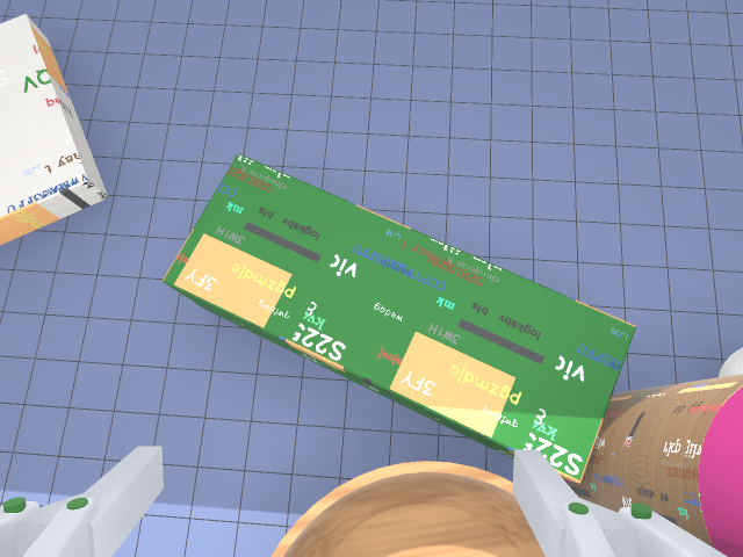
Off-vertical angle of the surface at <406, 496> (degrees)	43
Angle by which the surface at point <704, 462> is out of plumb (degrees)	1
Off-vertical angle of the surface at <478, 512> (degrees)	46
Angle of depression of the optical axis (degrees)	75
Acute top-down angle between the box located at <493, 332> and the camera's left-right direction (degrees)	26
